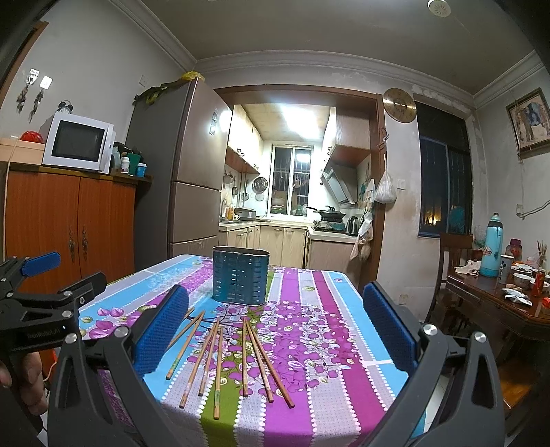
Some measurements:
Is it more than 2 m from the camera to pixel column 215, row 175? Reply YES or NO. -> NO
